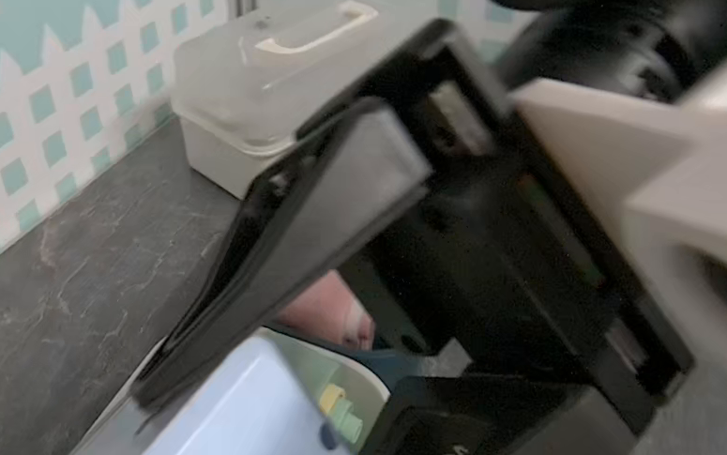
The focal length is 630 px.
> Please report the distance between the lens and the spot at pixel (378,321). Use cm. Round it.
Around 20 cm.
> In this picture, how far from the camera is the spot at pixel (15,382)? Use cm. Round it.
Around 44 cm.
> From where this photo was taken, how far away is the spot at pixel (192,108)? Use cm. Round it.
Around 62 cm.
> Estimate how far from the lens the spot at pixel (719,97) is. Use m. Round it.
Around 0.12 m.
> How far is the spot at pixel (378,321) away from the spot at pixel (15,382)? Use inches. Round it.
Around 15 in.
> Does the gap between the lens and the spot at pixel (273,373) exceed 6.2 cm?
Yes.
